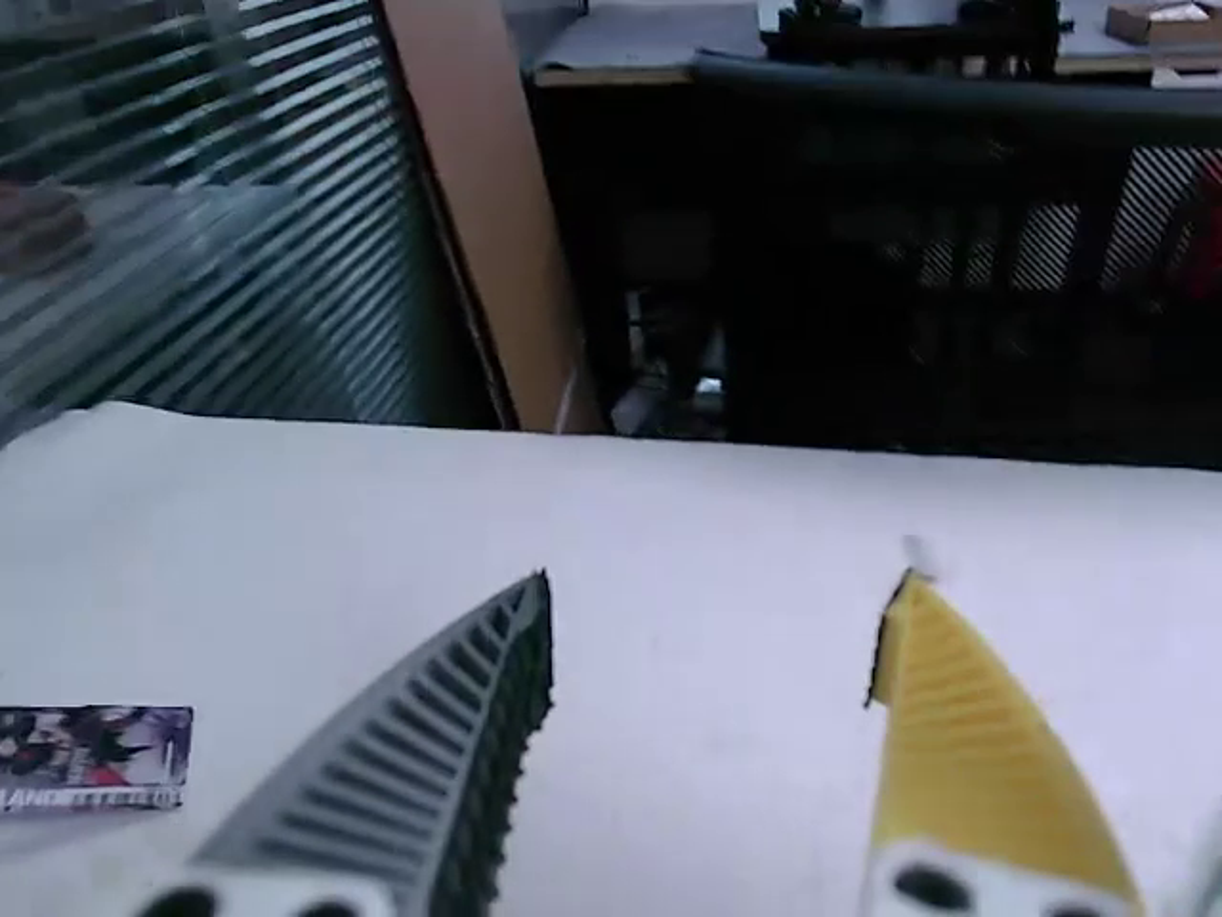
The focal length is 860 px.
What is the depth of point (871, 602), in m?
0.434
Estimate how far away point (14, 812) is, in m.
0.342
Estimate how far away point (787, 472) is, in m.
0.531
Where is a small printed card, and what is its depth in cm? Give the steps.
Position in the image: (86, 759)
Endpoints: (95, 705), (97, 808)
Span in the image = sqrt((97 - 95)^2 + (808 - 705)^2) = 103 px
Physical span ≈ 4.5 cm
Distance from the camera = focal length * physical span / span in the image = 860 * 4.5 / 103 = 37.6 cm
